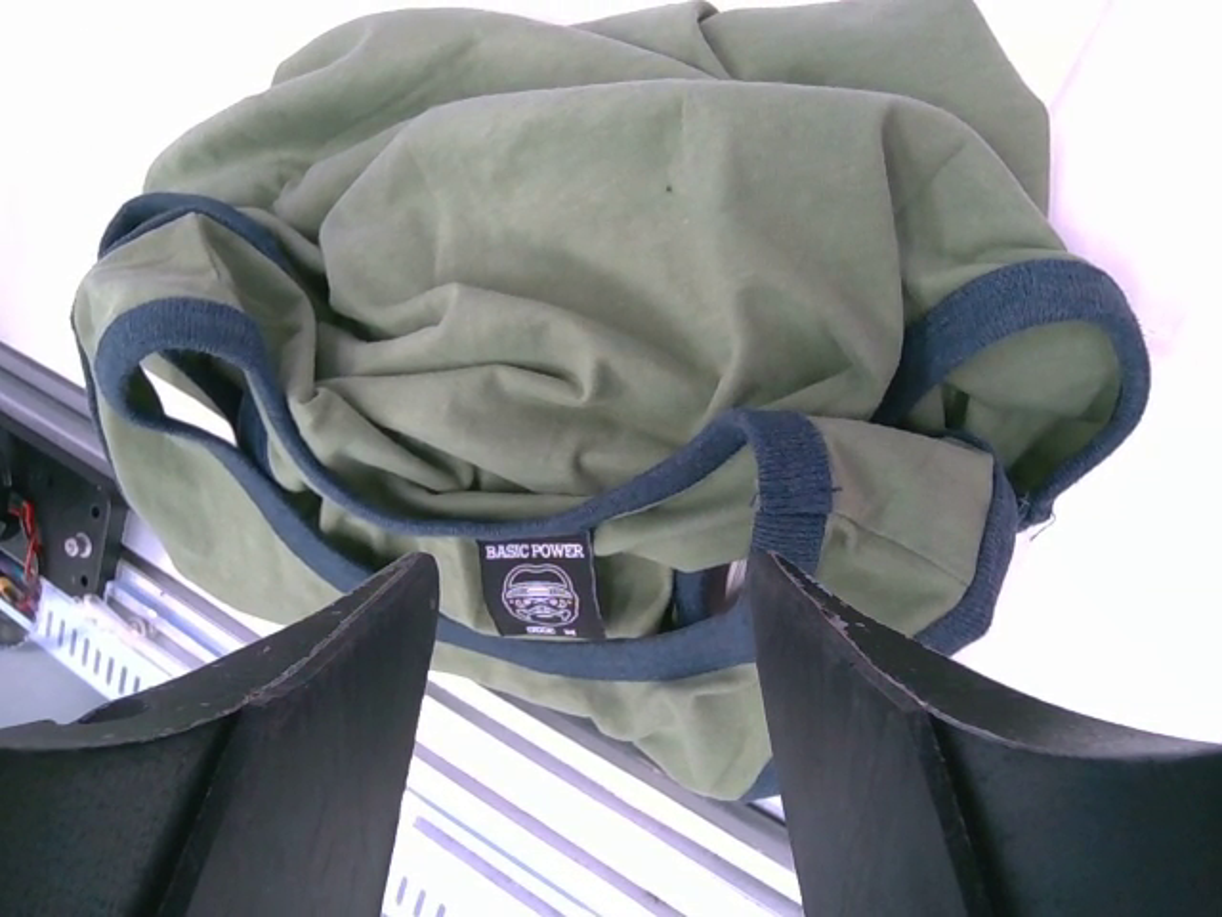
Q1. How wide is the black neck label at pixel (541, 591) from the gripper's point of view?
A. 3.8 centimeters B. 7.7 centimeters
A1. A

